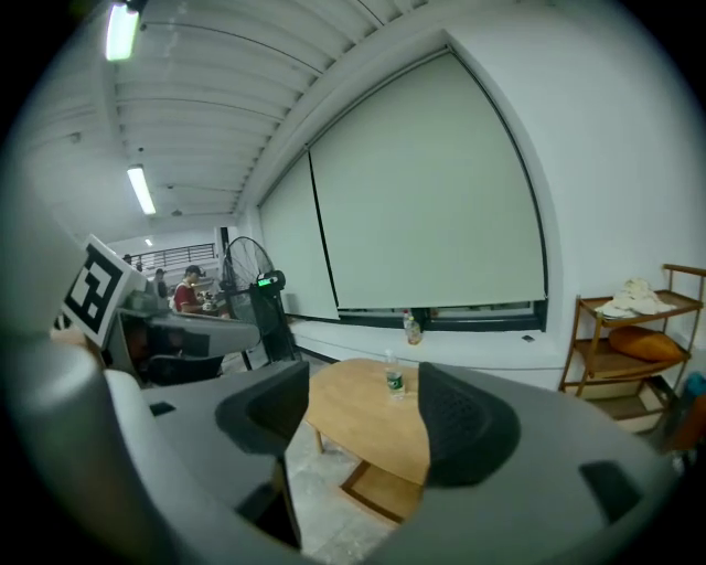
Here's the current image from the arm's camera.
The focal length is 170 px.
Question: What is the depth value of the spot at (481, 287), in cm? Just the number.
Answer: 92.9

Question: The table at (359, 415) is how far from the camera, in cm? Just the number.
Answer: 55.8

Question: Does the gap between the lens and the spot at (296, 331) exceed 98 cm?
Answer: yes

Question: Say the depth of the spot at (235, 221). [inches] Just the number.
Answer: 128.4

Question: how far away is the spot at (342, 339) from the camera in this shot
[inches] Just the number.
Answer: 62.2

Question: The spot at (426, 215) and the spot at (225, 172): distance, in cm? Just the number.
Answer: 304.8

